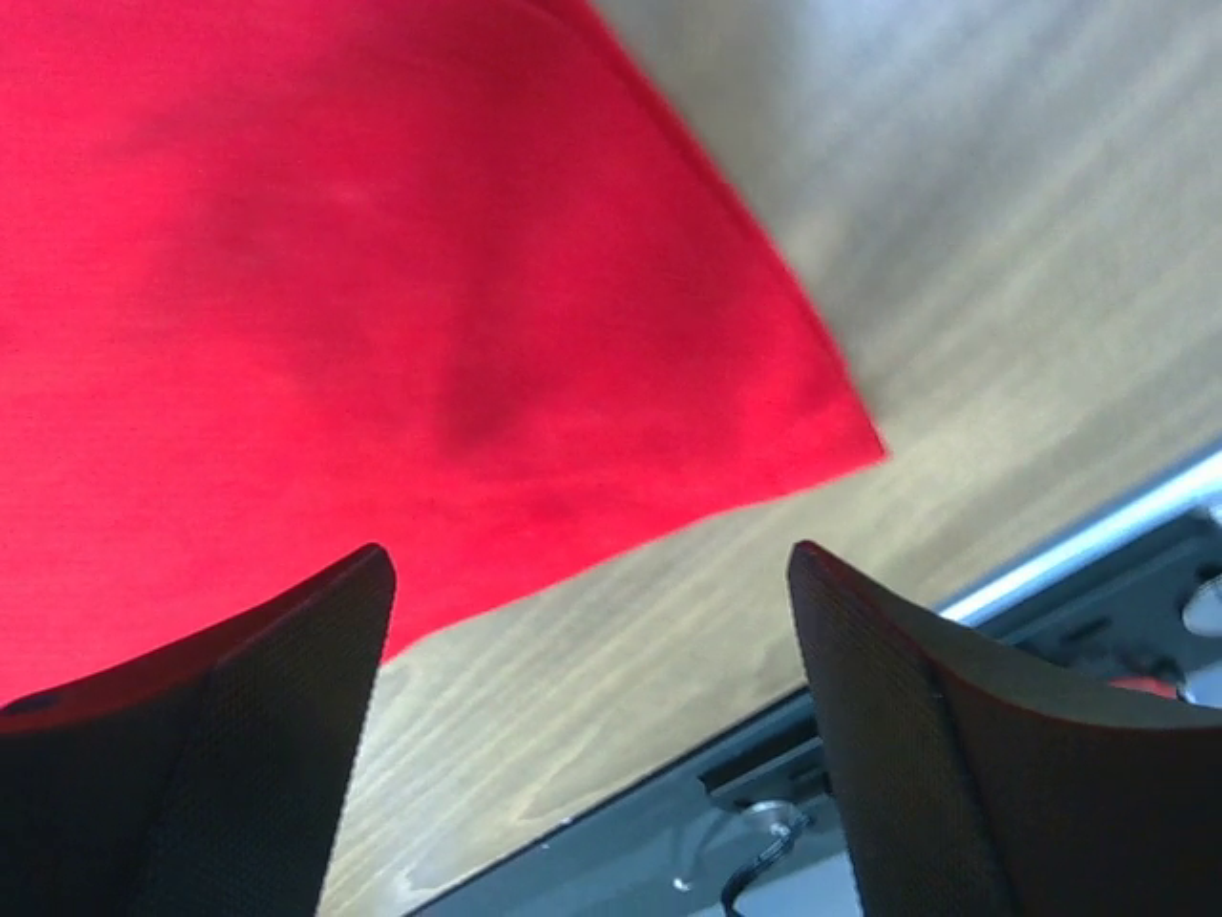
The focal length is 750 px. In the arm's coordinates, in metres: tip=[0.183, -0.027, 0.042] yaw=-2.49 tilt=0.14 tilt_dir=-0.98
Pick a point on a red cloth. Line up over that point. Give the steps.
Red cloth: at (396, 276)
Where the gripper would land: (587, 455)
Error right in the image ≈ -0.034 m
Error up in the image ≈ 0.047 m
Image right, in the arm's axes = (cos(yaw), sin(yaw)) = (cos(-2.49), sin(-2.49)) = (-0.795, -0.606)
Image up, in the arm's axes = (-sin(yaw), cos(yaw)) = (0.606, -0.795)
Move = error right × image right + error up × image up = -0.034 × (-0.795, -0.606) + 0.047 × (0.606, -0.795) = (0.056, -0.017) m
Target = tip + move = (0.183, -0.027) + (0.056, -0.017) = (0.239, -0.044) m
Distance to move = √(0.056² + (-0.017)²) = 0.059 m
Already lined up (within 0.02 m)? 0.059 ≥ 0.02, so no
